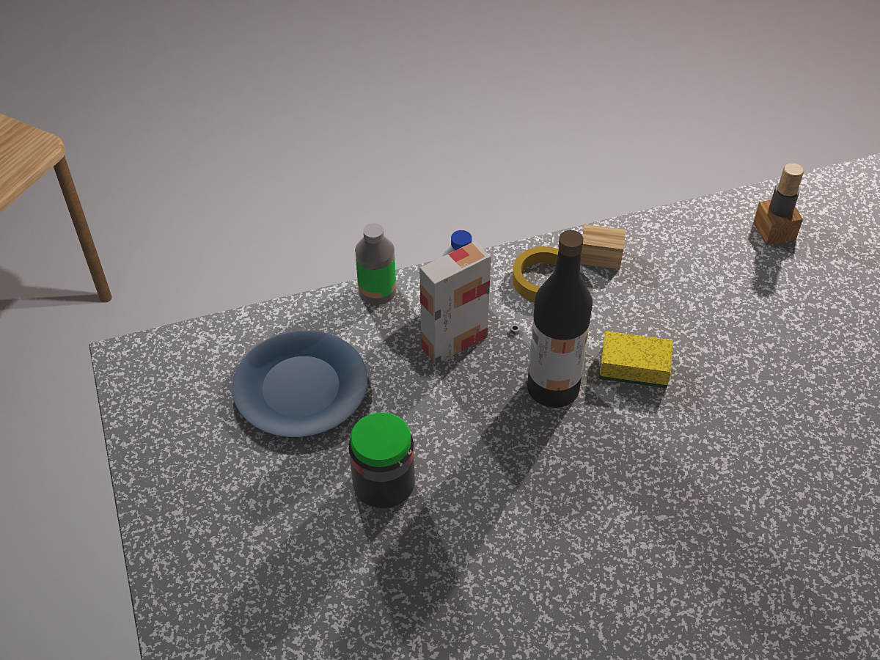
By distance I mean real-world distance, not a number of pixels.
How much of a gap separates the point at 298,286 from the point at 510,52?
41.60 inches

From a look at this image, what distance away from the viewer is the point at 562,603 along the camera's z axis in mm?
1399

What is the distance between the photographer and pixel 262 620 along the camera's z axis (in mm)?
1385

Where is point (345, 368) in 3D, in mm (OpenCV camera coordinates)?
(-137, 56, 1631)

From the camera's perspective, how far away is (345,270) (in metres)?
2.66

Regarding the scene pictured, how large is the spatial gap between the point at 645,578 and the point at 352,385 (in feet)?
1.61

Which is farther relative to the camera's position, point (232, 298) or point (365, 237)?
point (232, 298)

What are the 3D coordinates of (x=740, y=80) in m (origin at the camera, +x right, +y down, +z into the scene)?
(0.839, -0.698, 3.130)

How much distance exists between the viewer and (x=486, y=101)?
3071mm

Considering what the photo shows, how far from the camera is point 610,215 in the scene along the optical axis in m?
2.78

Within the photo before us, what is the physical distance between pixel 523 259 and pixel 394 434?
1.466 feet

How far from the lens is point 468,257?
154.8cm

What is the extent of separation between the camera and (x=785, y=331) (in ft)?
5.53

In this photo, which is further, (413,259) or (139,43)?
(139,43)

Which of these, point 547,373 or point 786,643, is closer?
point 786,643

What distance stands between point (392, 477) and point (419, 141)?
5.502ft

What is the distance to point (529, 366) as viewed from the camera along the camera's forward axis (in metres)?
1.58
